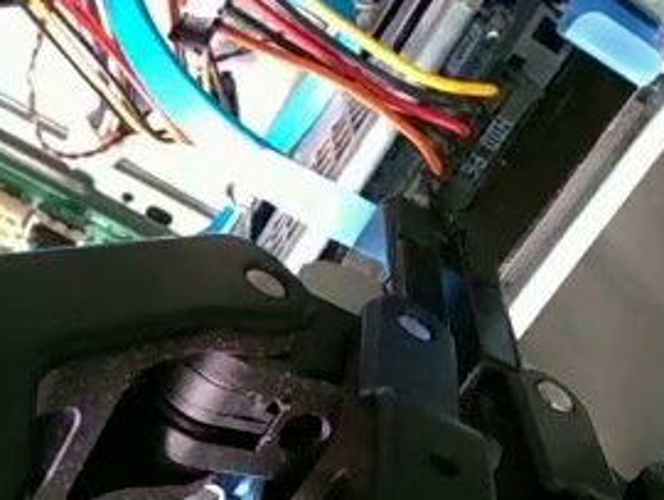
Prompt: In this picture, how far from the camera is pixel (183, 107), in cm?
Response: roughly 15 cm

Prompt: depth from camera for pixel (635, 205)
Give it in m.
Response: roughly 0.29 m

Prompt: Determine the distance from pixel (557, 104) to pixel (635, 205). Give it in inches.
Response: roughly 5 in

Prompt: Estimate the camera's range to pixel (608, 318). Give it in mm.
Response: roughly 273 mm

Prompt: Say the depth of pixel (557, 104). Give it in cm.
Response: roughly 16 cm

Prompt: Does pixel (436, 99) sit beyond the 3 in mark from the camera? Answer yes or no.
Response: yes

